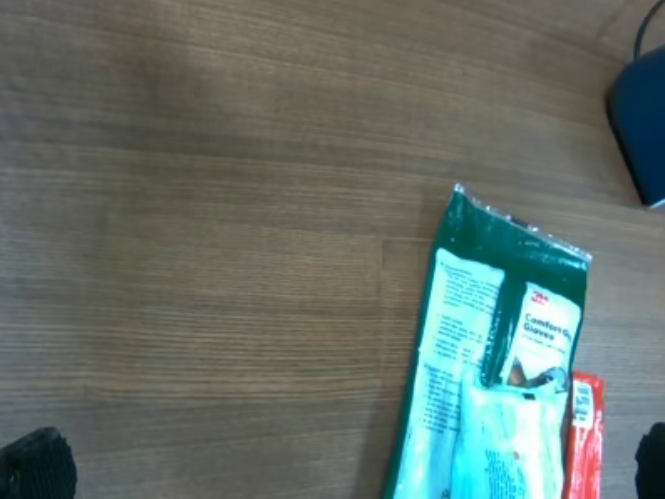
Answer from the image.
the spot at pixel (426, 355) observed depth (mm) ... 332
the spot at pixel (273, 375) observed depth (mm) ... 311
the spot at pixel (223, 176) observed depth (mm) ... 321
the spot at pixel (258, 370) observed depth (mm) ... 308
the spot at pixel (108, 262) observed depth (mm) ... 290
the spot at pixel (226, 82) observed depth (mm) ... 332
